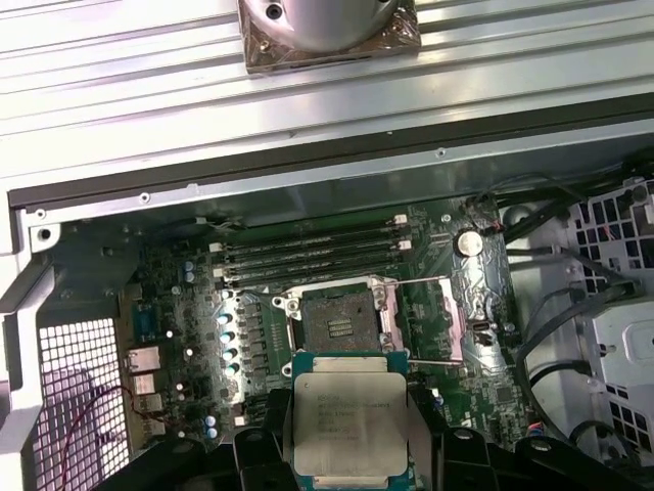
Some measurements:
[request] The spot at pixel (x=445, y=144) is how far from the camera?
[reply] About 0.186 meters.
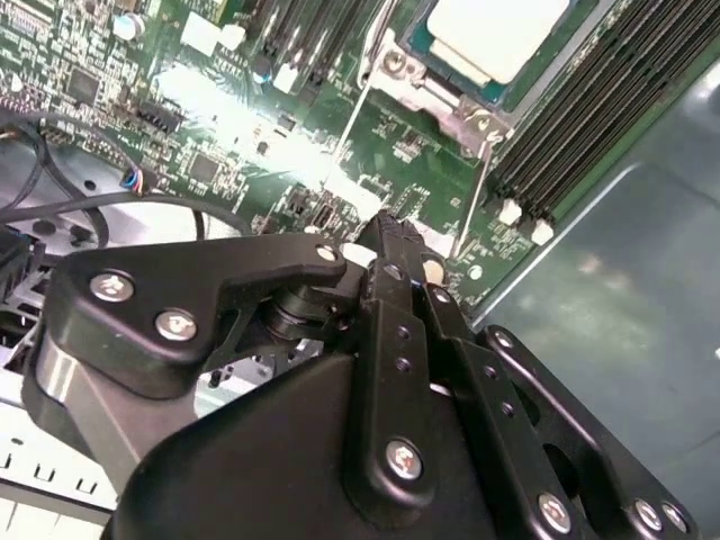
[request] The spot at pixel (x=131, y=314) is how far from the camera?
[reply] About 0.066 meters.
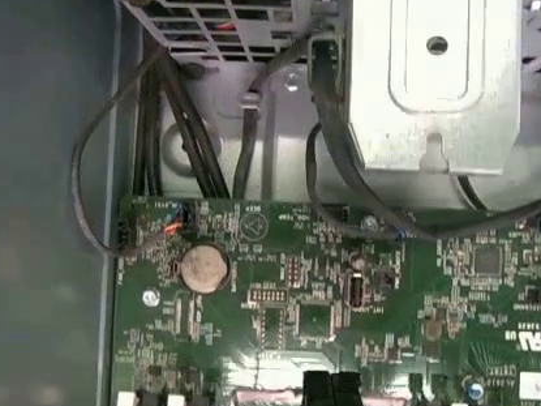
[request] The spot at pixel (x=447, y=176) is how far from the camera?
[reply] About 0.235 meters.
